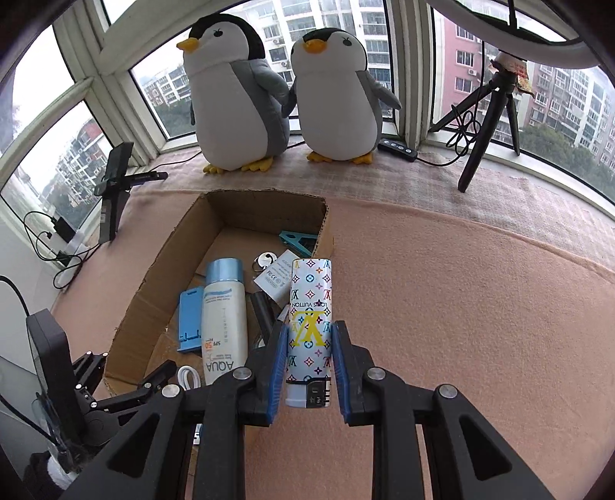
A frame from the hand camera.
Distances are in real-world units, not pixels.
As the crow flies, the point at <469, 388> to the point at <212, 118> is 48.2 cm.
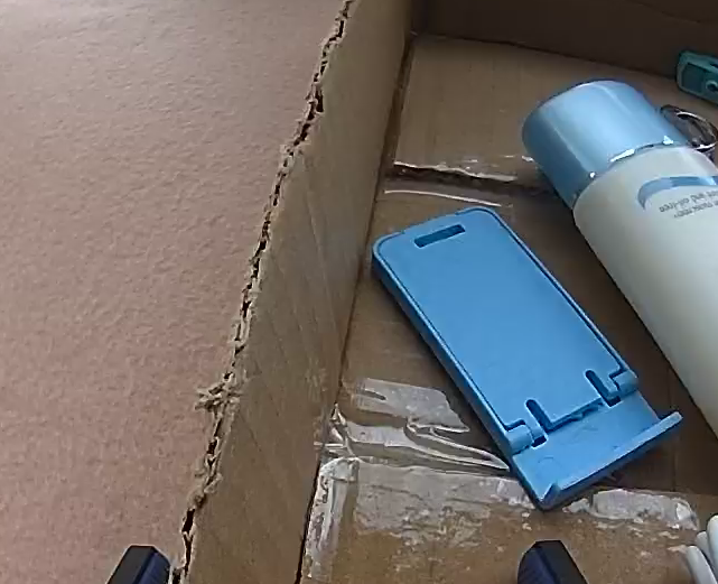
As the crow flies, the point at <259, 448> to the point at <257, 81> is 16.5 cm.
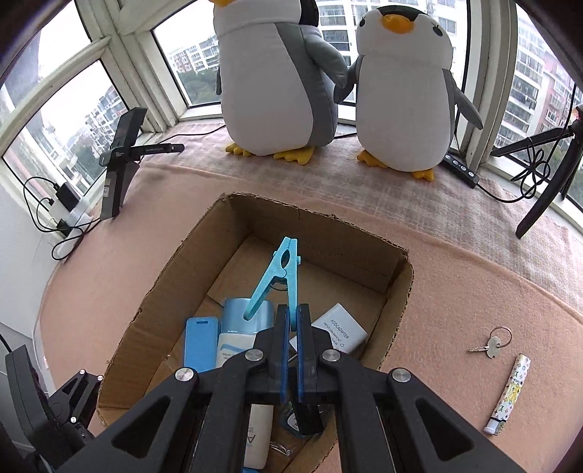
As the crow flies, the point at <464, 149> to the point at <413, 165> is 11.7 cm.
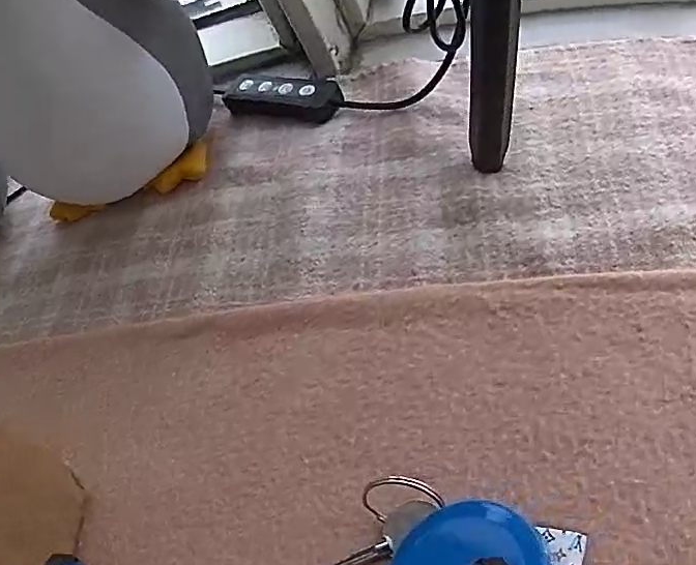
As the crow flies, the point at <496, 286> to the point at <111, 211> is 21.7 cm.
